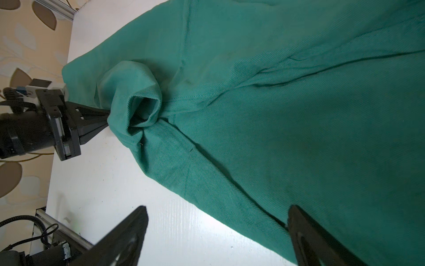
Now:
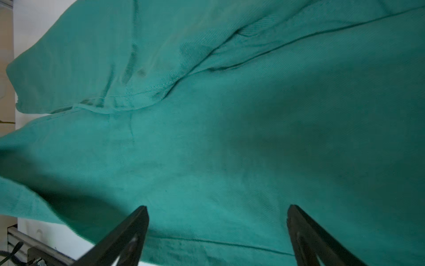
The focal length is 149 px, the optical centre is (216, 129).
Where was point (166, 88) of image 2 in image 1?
[214, 98]
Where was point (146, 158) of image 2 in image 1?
[185, 159]
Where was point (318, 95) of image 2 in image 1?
[363, 115]
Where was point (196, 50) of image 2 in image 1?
[249, 68]
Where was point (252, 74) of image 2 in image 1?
[297, 92]
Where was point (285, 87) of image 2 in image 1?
[330, 106]
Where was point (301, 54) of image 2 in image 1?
[347, 78]
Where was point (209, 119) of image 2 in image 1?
[251, 129]
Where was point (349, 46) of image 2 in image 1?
[396, 74]
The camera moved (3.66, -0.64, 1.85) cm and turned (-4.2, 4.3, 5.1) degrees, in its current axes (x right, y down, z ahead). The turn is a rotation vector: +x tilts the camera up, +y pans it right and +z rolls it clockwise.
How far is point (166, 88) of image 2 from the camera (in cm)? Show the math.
Match in image 1: (214, 98)
Lens distortion: small
Without the rotation = (214, 98) rotated by (4.2, -4.3, -5.1) degrees = (199, 87)
Shift in x = 199 - 166 = 33 px
Pixels from centre = 199 - 216 = -17 px
Depth = (focal length * move right - pixels from centre * move ahead) / shift = (149 * 3.66 - (-17) * 1.85) / 33 = (545.34 - (-31.45)) / 33 = 576.79 / 33 = 17.5 cm
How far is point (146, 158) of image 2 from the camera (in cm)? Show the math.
Match in image 1: (185, 159)
Lens distortion: small
Without the rotation = (185, 159) rotated by (4.2, -4.3, -5.1) degrees = (176, 151)
Shift in x = 176 - 146 = 30 px
Pixels from centre = 176 - 216 = -40 px
Depth = (focal length * move right - pixels from centre * move ahead) / shift = (149 * 3.66 - (-40) * 1.85) / 30 = (545.34 - (-74)) / 30 = 619.34 / 30 = 20.6 cm
